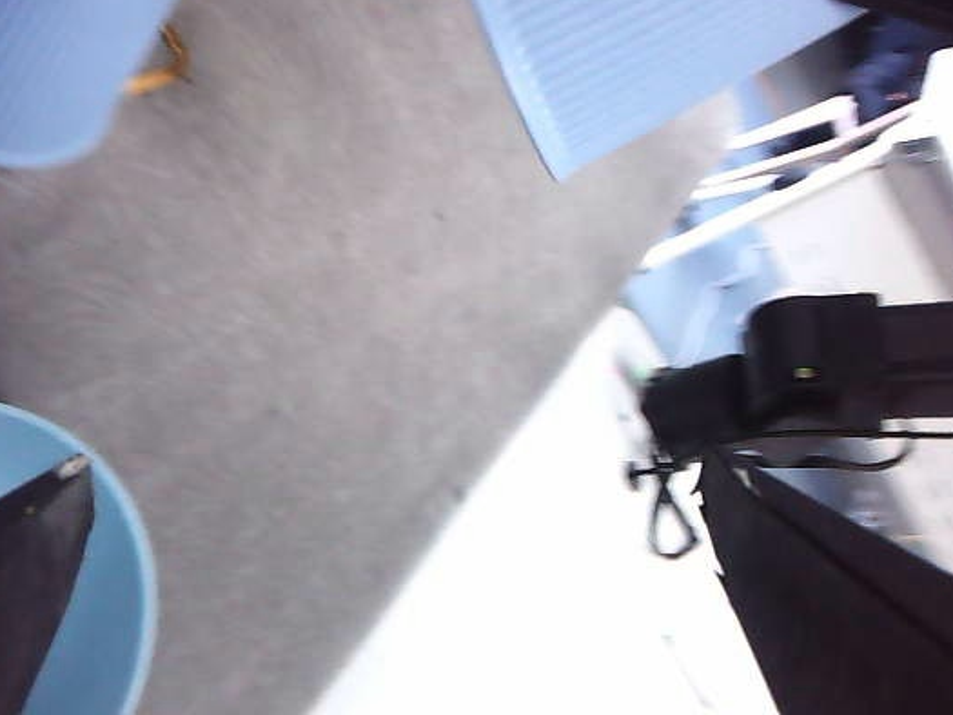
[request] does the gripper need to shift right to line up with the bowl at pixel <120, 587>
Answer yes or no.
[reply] No.
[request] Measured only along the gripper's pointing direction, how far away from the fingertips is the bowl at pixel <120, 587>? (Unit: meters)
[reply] Around 0.098 m forward.
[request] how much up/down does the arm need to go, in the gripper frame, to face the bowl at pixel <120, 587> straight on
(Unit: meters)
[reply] A correction of 0.104 m down.
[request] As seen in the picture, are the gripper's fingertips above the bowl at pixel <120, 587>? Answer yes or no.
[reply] Yes.
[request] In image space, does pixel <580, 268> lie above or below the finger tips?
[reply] Pixel <580, 268> appears above the finger tips in the camera image.
